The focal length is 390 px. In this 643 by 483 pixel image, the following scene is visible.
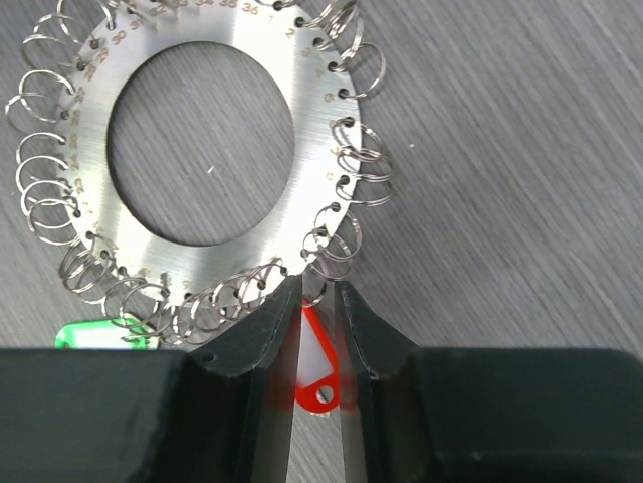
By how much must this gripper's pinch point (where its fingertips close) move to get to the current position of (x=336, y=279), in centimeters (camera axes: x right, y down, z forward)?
(0.8, -0.2, 1.5)

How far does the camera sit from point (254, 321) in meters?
0.10

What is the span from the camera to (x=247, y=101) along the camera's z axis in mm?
166

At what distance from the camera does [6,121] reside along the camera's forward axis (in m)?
0.18

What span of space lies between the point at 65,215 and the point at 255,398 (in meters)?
0.17

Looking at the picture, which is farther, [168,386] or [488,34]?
[488,34]

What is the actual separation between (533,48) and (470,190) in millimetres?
58

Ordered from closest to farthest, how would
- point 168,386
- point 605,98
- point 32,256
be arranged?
point 168,386, point 605,98, point 32,256

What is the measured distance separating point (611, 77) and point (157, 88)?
182mm

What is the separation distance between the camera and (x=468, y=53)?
151 millimetres

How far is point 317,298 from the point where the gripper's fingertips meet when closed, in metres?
0.02

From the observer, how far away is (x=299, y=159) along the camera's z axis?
163 millimetres

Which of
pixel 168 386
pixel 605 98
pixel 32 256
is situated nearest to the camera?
pixel 168 386

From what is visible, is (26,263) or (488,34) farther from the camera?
(26,263)

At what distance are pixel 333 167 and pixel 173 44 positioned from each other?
0.09 m

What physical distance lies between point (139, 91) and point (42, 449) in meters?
0.18

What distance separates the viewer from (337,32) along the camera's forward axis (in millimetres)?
158

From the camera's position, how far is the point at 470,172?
0.15m

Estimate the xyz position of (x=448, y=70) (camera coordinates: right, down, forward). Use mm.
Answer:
(49, -66, 152)

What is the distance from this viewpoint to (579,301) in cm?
15.0

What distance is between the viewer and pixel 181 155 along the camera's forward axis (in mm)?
172

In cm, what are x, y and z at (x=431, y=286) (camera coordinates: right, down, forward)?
(4.4, 1.8, 15.8)

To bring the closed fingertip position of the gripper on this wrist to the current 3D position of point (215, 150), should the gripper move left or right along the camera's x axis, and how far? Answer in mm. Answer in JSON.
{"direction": "left", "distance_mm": 44}

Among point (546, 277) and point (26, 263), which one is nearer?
point (546, 277)

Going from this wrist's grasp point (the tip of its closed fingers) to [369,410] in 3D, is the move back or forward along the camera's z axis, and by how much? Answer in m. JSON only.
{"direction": "back", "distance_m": 0.098}

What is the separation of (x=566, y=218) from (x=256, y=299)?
0.419 feet

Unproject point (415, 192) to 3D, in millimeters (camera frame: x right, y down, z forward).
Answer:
(37, -19, 157)
